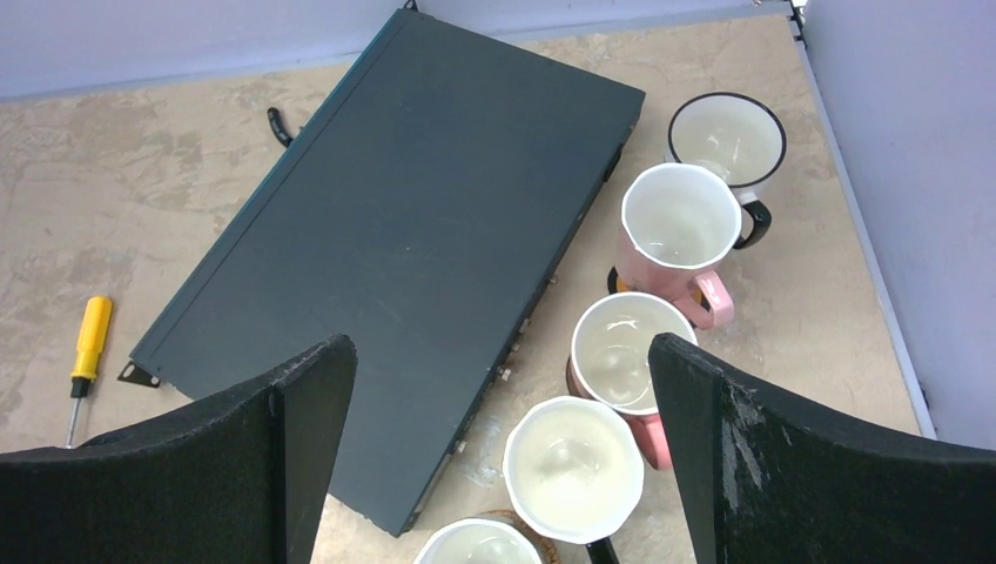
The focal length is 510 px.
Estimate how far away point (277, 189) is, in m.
0.48
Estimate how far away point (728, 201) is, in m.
0.35
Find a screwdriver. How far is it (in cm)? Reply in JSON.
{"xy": [98, 306], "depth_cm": 49.3}
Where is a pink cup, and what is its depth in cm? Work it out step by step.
Pixel: (679, 229)
Edge pixels: (618, 239), (730, 249)
Size in the image = √((730 − 618)² + (249 − 239)²) = 112 px
Real size ≈ 7.9 cm
Distance from the camera = focal length × real size / size in the image = 510 × 7.9 / 112 = 36.0 cm
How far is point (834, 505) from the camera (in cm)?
6.7
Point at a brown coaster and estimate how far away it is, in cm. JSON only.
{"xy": [527, 531], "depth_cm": 32.3}
